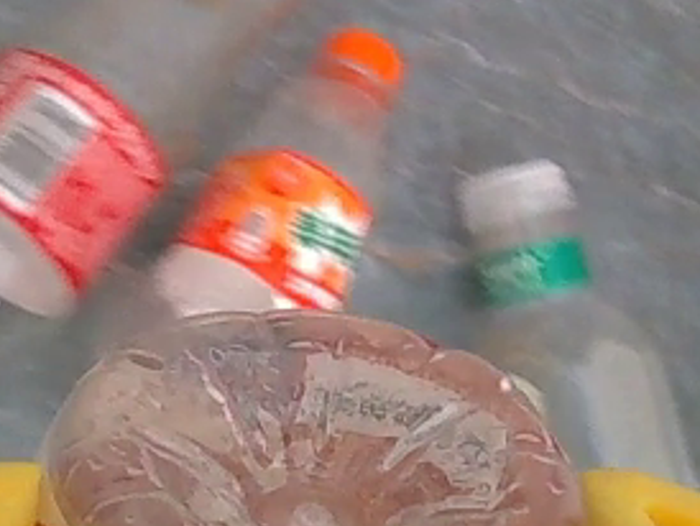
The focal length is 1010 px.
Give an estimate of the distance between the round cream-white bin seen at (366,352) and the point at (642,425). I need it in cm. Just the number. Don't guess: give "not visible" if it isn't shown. not visible
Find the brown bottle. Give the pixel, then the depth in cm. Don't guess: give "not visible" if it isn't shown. (312,491), 9.3 cm
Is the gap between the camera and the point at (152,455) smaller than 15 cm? Yes.
